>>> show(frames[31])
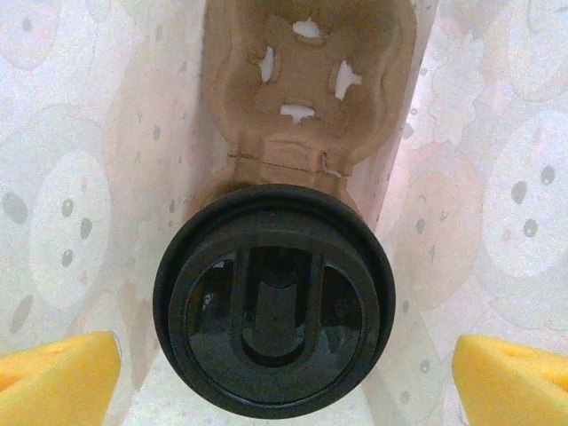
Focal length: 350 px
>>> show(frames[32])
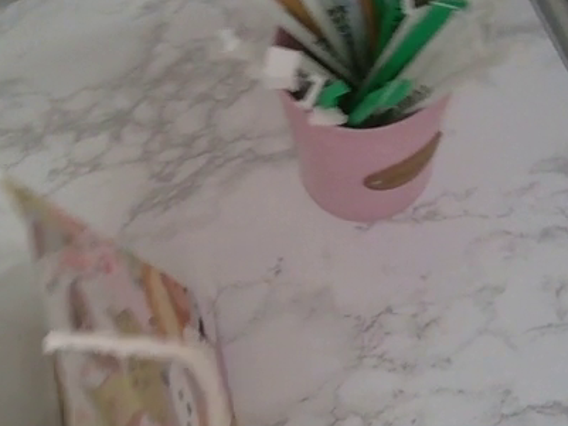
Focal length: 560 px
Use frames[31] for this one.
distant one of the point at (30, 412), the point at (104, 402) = The point at (104, 402).
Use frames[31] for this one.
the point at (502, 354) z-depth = 77 mm.
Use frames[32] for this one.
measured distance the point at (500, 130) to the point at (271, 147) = 185 mm.
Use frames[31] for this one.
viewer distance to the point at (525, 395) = 67 mm.
